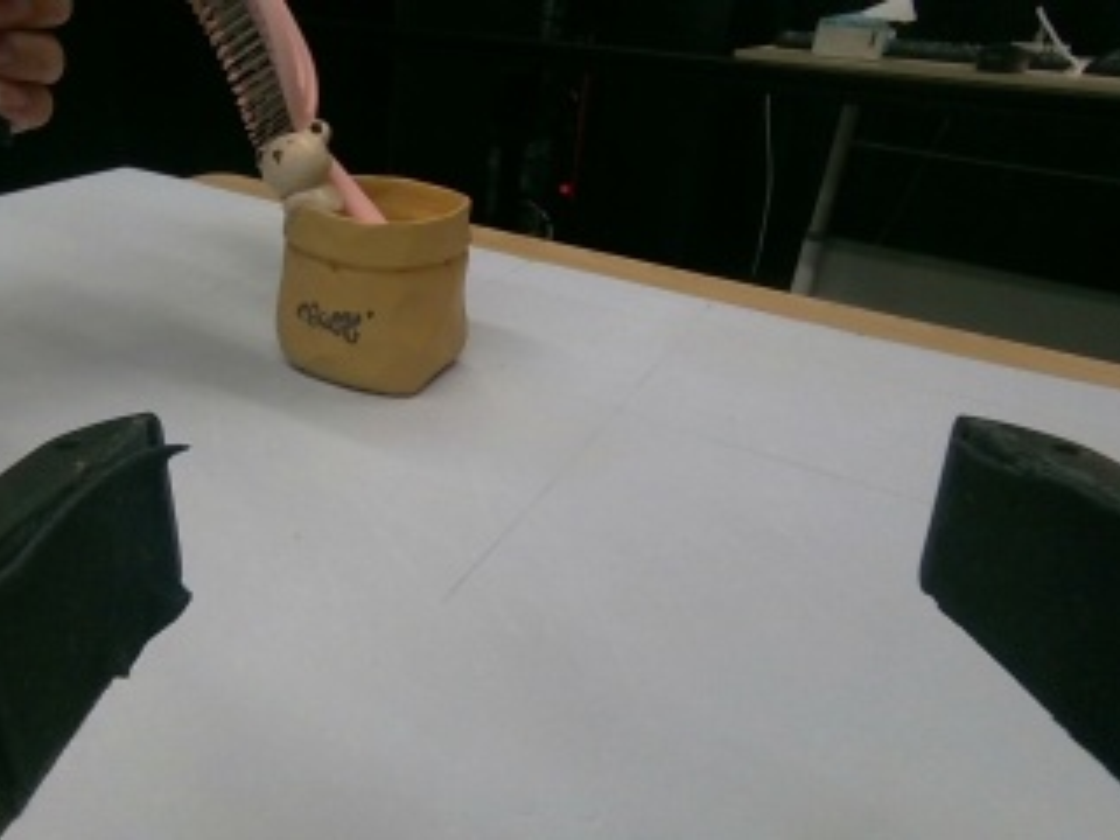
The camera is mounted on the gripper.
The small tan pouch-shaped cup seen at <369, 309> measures 74 mm across.
